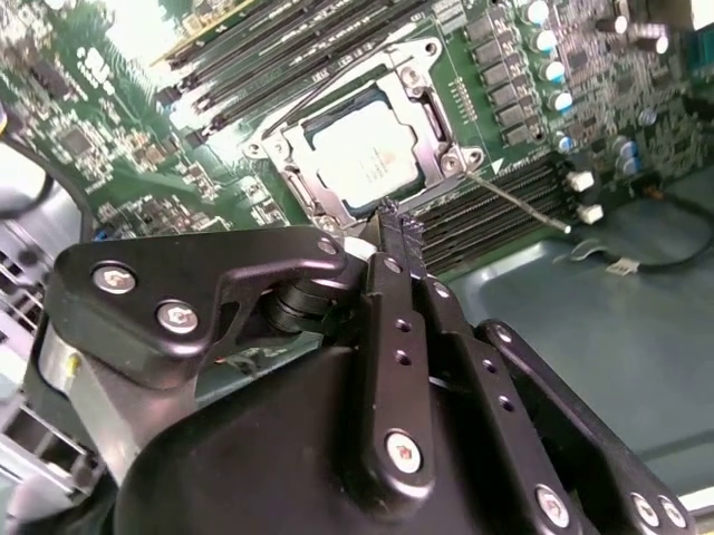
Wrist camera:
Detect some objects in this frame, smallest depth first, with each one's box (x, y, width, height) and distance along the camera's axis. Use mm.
cylindrical capacitor: [596, 14, 33, 21], 182 mm
cylindrical capacitor: [635, 36, 34, 19], 186 mm
black memory slot: [195, 0, 194, 110], 187 mm
cylindrical capacitor: [531, 30, 27, 24], 188 mm
black memory slot: [174, 0, 158, 94], 188 mm
cylindrical capacitor: [539, 61, 27, 23], 194 mm
black memory slot: [186, 0, 242, 147], 199 mm
cylindrical capacitor: [548, 91, 25, 22], 200 mm
black cable: [561, 189, 153, 85], 205 mm
green motherboard: [0, 0, 707, 272], 208 mm
cylindrical capacitor: [553, 132, 22, 22], 211 mm
cylindrical capacitor: [611, 136, 27, 23], 212 mm
black cable: [0, 134, 94, 108], 214 mm
cylindrical capacitor: [617, 157, 24, 19], 217 mm
black memory slot: [425, 184, 132, 65], 234 mm

